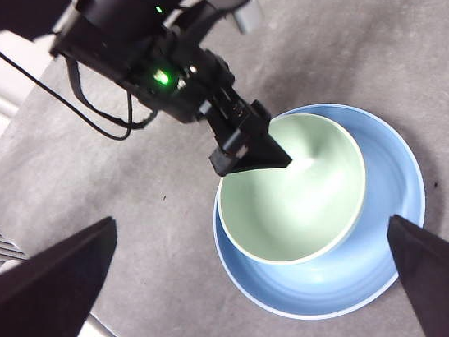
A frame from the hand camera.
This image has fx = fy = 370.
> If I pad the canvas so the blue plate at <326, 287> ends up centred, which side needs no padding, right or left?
left
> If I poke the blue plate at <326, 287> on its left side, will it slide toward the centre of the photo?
no
